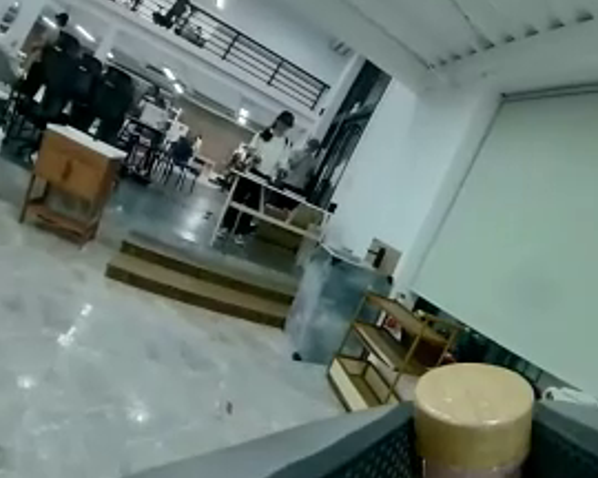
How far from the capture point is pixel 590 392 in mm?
1031

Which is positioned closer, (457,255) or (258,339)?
(457,255)

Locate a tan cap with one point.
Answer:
[475, 417]

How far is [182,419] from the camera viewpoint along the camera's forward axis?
4.856 ft

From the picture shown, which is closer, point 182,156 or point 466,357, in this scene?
point 466,357

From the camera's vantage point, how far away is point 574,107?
1550mm

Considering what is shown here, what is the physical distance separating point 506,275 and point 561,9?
1785 mm

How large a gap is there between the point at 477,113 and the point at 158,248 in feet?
9.016

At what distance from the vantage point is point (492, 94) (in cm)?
225.8

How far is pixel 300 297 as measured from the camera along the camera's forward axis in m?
2.700

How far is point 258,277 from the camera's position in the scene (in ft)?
10.612

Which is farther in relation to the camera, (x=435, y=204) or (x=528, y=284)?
(x=435, y=204)

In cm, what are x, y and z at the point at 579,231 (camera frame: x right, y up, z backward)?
(141.0, 4.6, -131.4)

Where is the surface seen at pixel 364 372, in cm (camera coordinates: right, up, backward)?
(40.1, -93.7, -226.9)

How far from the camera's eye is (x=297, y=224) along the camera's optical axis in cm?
408.1

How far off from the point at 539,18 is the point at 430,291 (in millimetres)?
2110

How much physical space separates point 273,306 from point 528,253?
2.106m

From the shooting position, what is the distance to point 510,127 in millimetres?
2053
